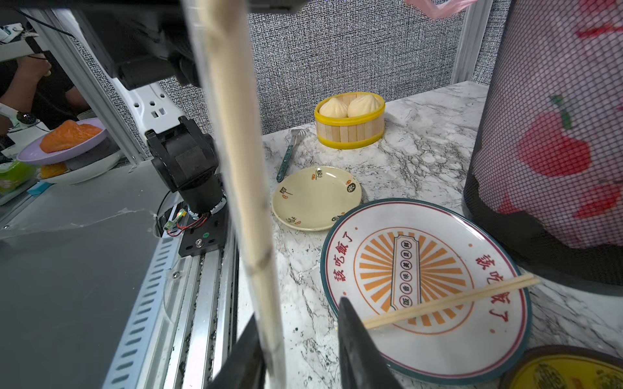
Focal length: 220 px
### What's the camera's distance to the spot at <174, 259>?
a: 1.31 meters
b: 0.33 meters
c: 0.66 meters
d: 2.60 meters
b

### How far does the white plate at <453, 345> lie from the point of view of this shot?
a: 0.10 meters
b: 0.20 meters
b

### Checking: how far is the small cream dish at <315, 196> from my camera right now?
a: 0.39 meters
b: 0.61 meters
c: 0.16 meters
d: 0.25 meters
a

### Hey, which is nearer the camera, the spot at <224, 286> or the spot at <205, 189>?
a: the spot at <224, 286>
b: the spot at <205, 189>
a

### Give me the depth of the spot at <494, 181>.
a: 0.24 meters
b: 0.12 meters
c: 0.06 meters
a

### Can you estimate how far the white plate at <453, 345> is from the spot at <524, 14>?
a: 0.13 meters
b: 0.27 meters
b

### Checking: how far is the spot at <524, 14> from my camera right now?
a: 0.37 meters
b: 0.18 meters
b

